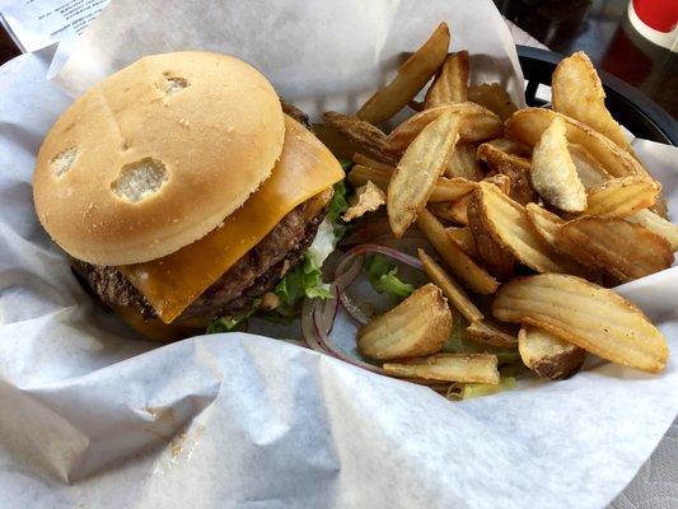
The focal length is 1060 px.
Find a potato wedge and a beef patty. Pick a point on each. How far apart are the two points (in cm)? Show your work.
Potato wedge: at (584, 318), depth ≈ 42.9 cm
Beef patty: at (230, 281), depth ≈ 44.5 cm
Gap in the image plane ≈ 14.6 cm
Depth gap = 44.5 - 42.9 = 1.6 cm
Distance = √(gap in the image plane² + depth gap²) = √(14.6² + 1.6²) = 14.7 cm
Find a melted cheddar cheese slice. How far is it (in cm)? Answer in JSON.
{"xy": [238, 228], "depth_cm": 43.9}
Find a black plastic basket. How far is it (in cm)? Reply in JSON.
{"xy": [615, 92], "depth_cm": 53.0}
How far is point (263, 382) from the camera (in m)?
0.404
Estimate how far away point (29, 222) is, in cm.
47.4
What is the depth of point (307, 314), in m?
0.502
